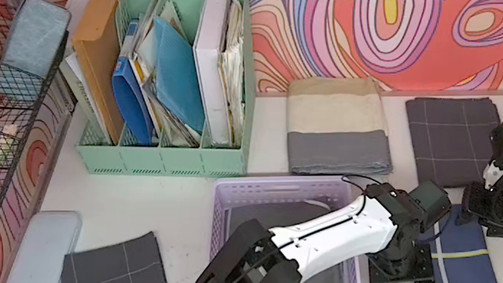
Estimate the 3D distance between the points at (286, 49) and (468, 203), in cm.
52.1
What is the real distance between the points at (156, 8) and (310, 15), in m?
0.32
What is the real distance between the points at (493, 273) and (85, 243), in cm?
75.1
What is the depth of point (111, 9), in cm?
88.9
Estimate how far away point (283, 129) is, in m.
1.17
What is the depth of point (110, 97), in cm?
97.3
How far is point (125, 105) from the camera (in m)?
1.01
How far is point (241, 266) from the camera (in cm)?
58.1
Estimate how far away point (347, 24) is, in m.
1.13
